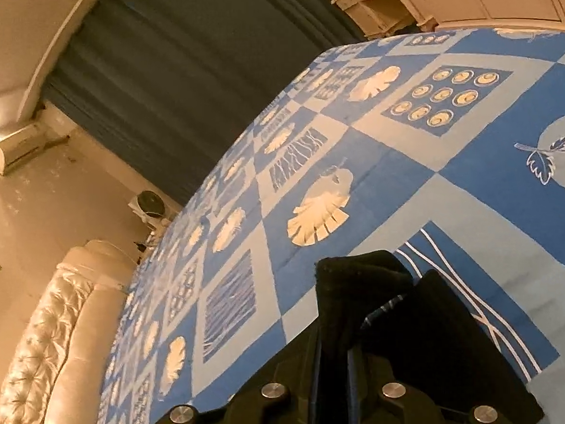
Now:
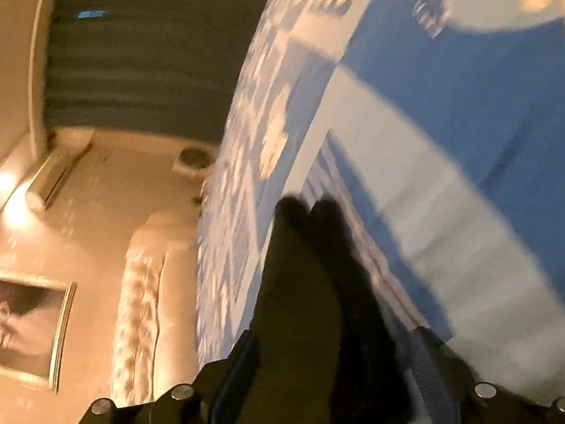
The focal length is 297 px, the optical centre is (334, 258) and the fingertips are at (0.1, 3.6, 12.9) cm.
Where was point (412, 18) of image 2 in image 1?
[526, 166]
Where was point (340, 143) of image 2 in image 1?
[444, 235]
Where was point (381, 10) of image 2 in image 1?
[490, 148]
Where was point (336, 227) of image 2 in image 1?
[445, 295]
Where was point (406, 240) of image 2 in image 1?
[525, 304]
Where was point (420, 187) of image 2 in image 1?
[534, 274]
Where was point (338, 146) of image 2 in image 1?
[441, 237]
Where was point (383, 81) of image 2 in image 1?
[498, 203]
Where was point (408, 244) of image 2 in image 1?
[526, 307]
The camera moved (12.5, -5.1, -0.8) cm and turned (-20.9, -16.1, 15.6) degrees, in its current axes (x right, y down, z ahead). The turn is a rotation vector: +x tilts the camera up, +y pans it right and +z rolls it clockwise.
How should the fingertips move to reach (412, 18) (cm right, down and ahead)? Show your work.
Match in image 1: (526, 166)
Lens distortion: too large to triangulate
Depth ≈ 11.7 cm
Right of the camera ≈ 4.2 cm
Down from the camera ≈ -12.9 cm
From the fingertips = (right, down, depth) − fingertips = (4.2, -12.9, 11.7) − (0.1, 3.6, 12.9) = (4.1, -16.5, -1.2) cm
Would closing now pinch that exact spot? no
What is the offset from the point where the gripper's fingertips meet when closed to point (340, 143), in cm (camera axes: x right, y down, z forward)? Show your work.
Match in image 1: (444, 235)
Lens distortion: small
With the camera's turn undone = (444, 235) rotated by (20.9, 16.1, -15.6) degrees = (546, 49)
Parallax in x = 546 − 340 = 206 px
Pixels from centre = 546 − 334 = 212 px
Depth = (focal length × move right − pixels from centre × move ahead) / parallax = (297 × 12.5 − 212 × (-0.8)) / 206 = (3712.5 − (-169.6)) / 206 = 3882.1 / 206 = 18.8 cm
Right of the camera ≈ 0.4 cm
Down from the camera ≈ -7.6 cm
From the fingertips = (right, down, depth) − fingertips = (0.4, -7.6, 18.8) − (0.1, 3.6, 12.9) = (0.3, -11.2, 5.9) cm
Would closing now pinch that exact spot? no
